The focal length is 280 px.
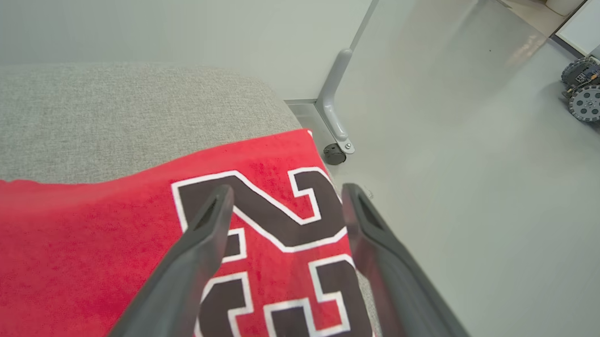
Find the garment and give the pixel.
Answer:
(83,262)

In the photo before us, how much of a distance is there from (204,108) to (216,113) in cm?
1.4

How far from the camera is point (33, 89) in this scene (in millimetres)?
215

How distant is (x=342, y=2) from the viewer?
0.625 meters

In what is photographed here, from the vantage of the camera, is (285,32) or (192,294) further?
(285,32)

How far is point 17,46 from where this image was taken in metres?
0.413

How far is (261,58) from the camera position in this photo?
64.7cm

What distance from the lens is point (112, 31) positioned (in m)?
0.465

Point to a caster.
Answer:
[335, 155]

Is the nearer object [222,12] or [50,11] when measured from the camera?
[50,11]

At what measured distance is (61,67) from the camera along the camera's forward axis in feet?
0.815

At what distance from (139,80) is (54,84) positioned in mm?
72

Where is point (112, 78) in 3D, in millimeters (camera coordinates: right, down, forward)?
(-183, -88, 257)

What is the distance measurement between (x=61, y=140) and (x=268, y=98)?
0.212m

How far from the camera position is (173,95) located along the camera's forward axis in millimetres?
270

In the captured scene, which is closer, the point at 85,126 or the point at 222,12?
the point at 85,126

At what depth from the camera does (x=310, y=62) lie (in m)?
0.723

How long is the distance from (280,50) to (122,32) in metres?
0.327

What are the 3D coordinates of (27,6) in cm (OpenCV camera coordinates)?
(-41.9, -25.1, 38.2)
